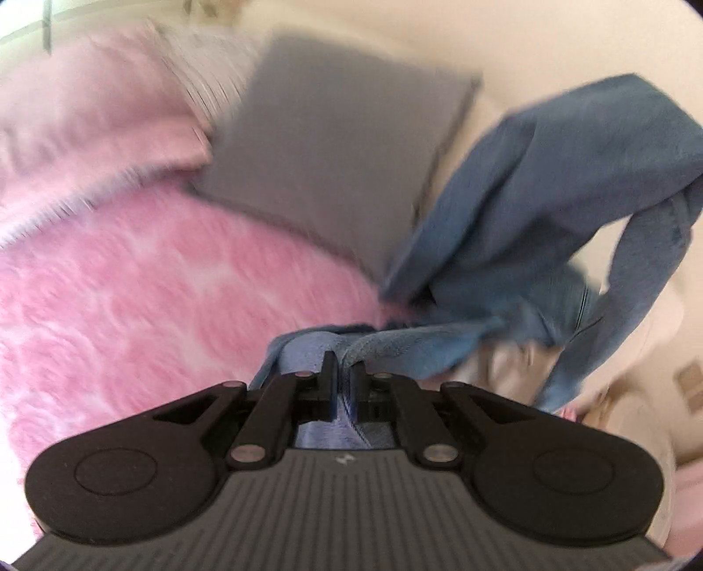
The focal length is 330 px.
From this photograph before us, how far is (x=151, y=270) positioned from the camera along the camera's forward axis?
428 mm

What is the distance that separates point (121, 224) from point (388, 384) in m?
0.546

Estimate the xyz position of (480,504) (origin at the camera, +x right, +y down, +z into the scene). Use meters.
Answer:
(0.024, 0.040, 0.045)

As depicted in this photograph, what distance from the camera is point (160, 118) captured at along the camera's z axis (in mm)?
399

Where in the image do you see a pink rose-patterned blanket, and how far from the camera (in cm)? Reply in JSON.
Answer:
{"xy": [154, 298], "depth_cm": 40.5}

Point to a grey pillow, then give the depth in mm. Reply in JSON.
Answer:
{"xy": [330, 167], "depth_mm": 454}

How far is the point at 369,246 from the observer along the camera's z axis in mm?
479

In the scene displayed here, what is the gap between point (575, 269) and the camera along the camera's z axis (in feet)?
1.344

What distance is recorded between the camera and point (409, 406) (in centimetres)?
8.2

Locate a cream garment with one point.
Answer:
(505,365)

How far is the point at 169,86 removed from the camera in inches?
15.34

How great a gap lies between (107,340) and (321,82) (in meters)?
0.483

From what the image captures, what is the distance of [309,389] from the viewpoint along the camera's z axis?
104 mm

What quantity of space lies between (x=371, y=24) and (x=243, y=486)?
0.899 m

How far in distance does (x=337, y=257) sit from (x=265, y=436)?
17.64 inches

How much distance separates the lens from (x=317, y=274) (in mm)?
507

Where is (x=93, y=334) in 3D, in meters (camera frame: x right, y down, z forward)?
(-0.343, 0.071, 0.344)

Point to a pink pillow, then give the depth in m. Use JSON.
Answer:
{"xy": [110, 131], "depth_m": 0.360}

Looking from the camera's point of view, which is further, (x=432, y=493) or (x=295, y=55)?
(x=295, y=55)

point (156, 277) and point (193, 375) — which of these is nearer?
point (193, 375)

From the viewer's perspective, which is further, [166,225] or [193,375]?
[166,225]
